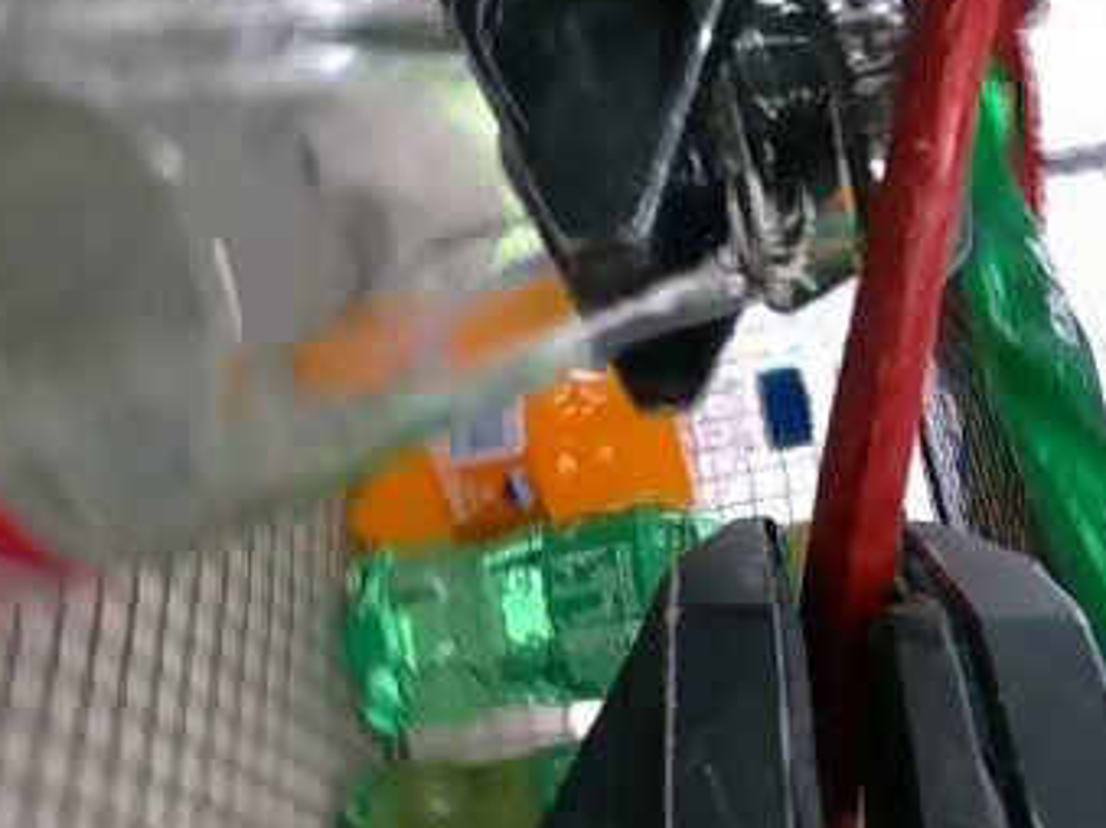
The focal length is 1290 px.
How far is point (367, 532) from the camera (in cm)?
42.9
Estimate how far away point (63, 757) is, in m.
0.252
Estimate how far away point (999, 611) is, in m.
0.075
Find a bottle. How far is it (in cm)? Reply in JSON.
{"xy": [461, 634], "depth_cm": 40.4}
